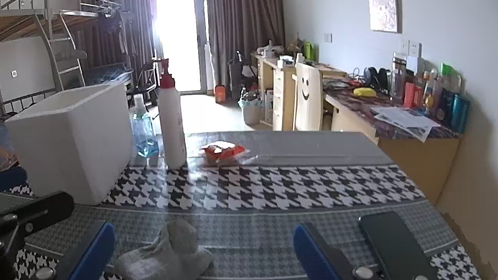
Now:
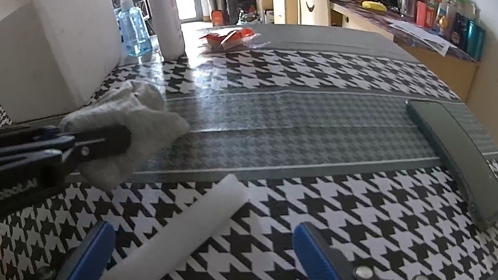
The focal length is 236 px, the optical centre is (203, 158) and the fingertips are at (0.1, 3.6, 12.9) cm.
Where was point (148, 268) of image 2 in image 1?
out of view
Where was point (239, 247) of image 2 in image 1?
out of view
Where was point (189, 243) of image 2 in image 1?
out of view
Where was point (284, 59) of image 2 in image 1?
[265, 178]
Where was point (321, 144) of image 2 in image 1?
[277, 261]
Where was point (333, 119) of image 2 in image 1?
[291, 240]
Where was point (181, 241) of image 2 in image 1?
out of view
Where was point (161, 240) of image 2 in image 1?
out of view
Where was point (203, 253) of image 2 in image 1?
out of view
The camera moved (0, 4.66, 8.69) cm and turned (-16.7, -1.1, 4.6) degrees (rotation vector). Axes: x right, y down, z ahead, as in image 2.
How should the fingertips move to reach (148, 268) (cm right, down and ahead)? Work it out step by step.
Same point in image 1: out of view, so can't triangulate
Depth by eye ≈ 11.5 cm
Right of the camera ≈ -3.0 cm
Down from the camera ≈ 5.9 cm
Offset = (right, down, depth) − fingertips = (-3.0, 5.9, 11.5) − (0.1, 3.6, 12.9) = (-3.1, 2.3, -1.4) cm
Would the fingertips close on that exact spot? no
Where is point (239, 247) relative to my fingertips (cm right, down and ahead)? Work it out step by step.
Same point in image 1: out of view, so can't triangulate
Depth by eye ≈ 12.4 cm
Right of the camera ≈ 2.1 cm
Down from the camera ≈ 5.0 cm
Offset = (right, down, depth) − fingertips = (2.1, 5.0, 12.4) − (0.1, 3.6, 12.9) = (2.0, 1.4, -0.5) cm
Would the fingertips close on that exact spot? maybe
